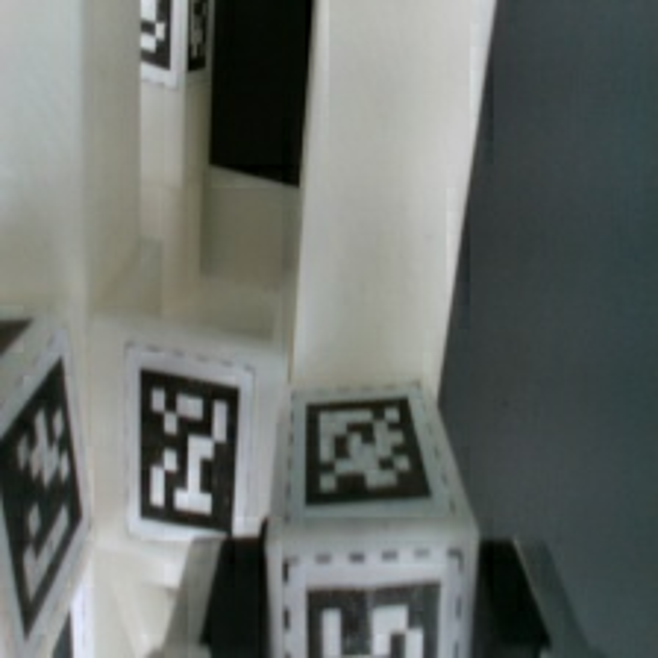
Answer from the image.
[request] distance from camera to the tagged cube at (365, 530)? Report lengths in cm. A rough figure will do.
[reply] I'd say 6 cm.
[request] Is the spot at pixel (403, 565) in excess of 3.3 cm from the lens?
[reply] yes
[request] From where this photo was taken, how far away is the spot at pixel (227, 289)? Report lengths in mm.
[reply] 188 mm, roughly.
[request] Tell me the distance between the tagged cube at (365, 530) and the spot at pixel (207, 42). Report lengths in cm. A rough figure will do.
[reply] Somewhere around 14 cm.
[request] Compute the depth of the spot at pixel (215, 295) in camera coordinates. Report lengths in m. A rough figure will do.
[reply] It's 0.18 m away.
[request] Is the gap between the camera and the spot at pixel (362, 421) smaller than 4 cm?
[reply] no
